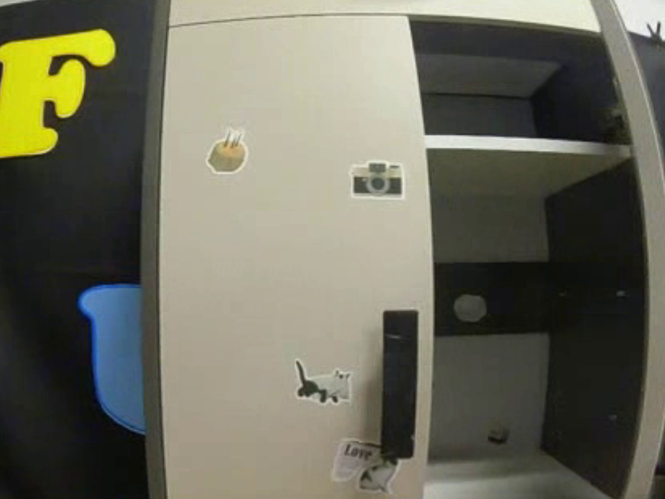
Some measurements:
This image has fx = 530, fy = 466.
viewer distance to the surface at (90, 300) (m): 0.841
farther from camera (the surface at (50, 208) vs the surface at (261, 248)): surface at (50, 208)
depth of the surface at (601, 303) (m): 0.579
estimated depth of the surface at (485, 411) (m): 0.734
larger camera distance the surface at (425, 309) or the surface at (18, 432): surface at (18, 432)
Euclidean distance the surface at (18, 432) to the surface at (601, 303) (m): 1.015
